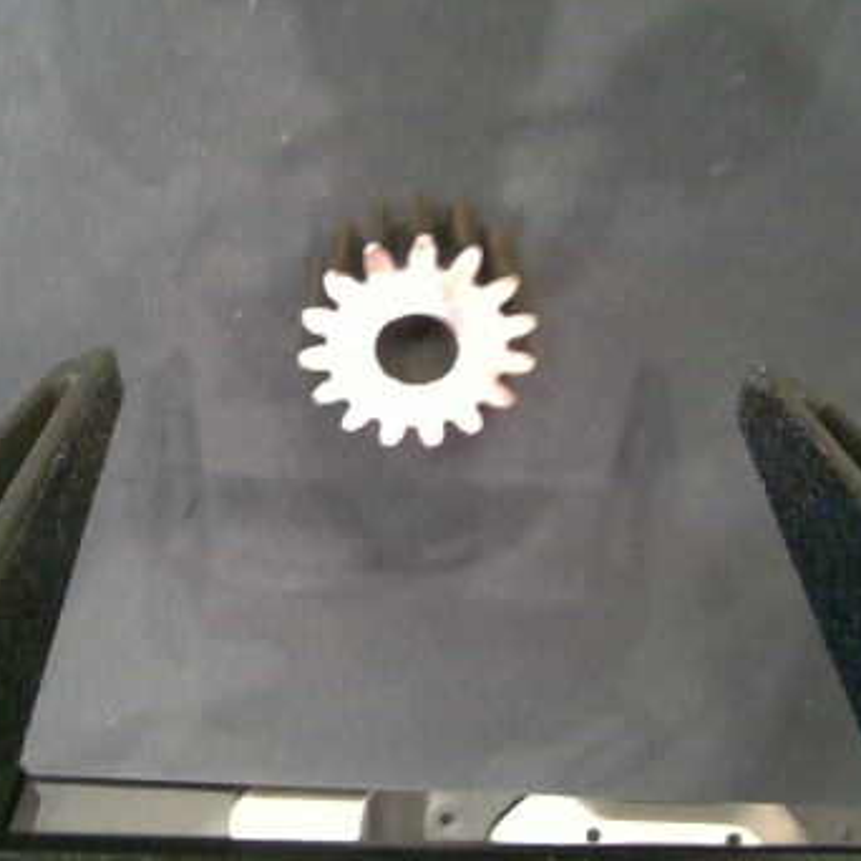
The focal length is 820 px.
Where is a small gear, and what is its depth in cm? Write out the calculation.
Position in the image: (431, 293)
Opposite edges: (317, 334), (510, 345)
Size in the image = sqrt((510 - 317)**2 + (345 - 334)**2) = 193 px
Physical size ~ 3.5 cm
Depth = focal length * physical size / size in the image = 820 * 3.5 / 193 = 14.9 cm
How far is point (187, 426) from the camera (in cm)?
18.3
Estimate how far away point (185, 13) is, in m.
0.137
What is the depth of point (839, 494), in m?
0.097
